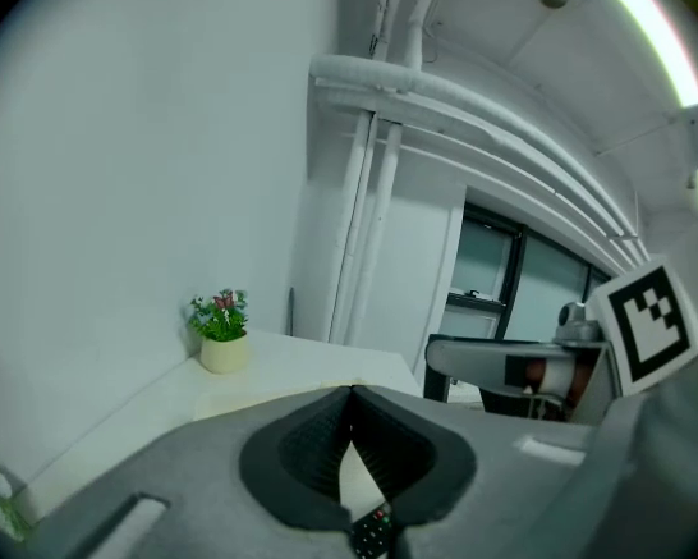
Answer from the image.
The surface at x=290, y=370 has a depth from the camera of 0.448 m.
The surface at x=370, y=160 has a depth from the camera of 1.031 m.
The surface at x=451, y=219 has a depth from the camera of 1.285 m.
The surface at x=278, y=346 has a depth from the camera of 0.557 m.
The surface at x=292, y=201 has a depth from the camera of 1.027 m.
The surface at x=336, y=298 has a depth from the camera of 1.120 m.
